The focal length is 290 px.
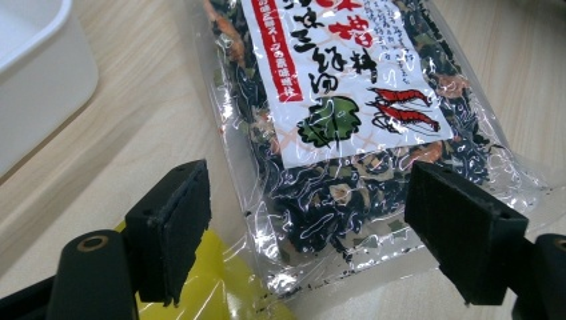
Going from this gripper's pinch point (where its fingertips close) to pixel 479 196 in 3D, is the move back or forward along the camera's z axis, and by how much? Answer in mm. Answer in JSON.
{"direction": "back", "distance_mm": 41}

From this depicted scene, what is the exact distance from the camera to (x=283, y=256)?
11.9cm

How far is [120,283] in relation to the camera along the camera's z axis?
5.0 centimetres

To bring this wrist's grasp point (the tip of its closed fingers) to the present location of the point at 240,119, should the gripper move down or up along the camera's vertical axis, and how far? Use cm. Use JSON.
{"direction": "up", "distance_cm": 2.6}

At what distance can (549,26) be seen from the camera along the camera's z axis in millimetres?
238

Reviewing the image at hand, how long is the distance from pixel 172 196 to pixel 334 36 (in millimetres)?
137

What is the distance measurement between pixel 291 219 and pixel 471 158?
10.7 centimetres

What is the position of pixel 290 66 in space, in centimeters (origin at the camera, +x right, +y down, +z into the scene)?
(0.5, -4.9, 15.3)

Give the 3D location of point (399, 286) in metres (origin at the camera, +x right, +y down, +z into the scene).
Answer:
(0.056, 0.060, 0.136)

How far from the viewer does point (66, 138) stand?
0.136 meters

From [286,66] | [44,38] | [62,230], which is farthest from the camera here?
[286,66]

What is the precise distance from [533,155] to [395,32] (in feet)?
0.384

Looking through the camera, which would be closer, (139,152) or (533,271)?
(533,271)

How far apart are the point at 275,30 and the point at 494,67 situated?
0.541 ft

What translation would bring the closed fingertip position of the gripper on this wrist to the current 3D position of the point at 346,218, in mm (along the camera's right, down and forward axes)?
(18, 19, 16)

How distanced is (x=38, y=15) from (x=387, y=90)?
0.183m

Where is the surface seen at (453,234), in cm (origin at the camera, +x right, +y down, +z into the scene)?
(4.6, 2.0, 7.7)

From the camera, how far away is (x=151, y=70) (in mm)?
159

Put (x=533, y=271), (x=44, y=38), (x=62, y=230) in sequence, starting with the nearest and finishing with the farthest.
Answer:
(x=533, y=271), (x=44, y=38), (x=62, y=230)

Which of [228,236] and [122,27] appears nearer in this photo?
[228,236]

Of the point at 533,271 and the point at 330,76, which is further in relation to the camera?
the point at 330,76

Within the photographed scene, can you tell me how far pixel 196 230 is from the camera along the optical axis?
83 millimetres

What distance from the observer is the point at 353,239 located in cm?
12.6

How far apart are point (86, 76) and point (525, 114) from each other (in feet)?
0.863

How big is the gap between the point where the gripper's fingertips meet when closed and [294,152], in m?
0.025

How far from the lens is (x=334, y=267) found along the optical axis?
12.1 cm

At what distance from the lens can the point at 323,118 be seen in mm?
144
